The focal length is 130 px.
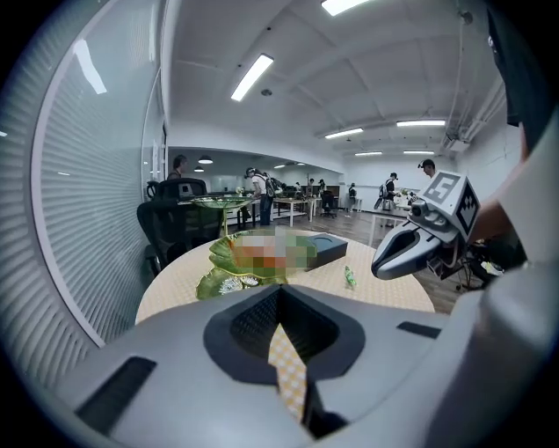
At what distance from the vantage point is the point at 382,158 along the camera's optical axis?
4655 millimetres

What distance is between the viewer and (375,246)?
7.937 ft

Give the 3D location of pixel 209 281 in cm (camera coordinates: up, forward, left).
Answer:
(-17.0, 34.9, 20.5)

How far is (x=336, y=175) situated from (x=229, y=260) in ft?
22.091

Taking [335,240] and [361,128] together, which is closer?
[335,240]

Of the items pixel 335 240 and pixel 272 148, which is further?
pixel 272 148

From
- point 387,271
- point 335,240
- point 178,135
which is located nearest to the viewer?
point 387,271

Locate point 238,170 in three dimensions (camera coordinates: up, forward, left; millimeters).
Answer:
(1960, 4510, 1496)

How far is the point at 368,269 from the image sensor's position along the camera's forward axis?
459 mm

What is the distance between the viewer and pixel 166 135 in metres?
2.041

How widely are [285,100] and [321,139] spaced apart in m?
2.605

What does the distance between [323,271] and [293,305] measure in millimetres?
432

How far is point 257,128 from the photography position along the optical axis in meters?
3.412

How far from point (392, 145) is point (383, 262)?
6713mm

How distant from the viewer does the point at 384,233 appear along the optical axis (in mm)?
3056

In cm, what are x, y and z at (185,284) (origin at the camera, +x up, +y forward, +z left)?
(-20.5, 36.6, 31.4)

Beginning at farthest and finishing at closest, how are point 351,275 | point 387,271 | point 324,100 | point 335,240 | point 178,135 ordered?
1. point 324,100
2. point 178,135
3. point 335,240
4. point 351,275
5. point 387,271

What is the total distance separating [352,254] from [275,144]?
434.3 centimetres

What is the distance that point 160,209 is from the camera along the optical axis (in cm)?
54.7

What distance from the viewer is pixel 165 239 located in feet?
2.083

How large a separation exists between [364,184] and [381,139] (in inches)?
84.07

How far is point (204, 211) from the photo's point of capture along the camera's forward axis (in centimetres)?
72.8

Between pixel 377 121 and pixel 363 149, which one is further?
pixel 363 149
